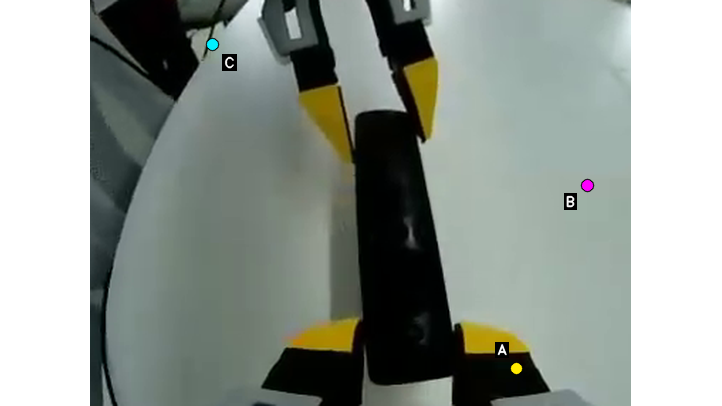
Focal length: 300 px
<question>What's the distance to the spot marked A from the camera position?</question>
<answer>7.0 cm</answer>
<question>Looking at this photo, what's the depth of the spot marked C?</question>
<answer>34.1 cm</answer>
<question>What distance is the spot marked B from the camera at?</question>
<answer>19.5 cm</answer>
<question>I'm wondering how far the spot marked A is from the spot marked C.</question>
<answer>45.7 cm</answer>
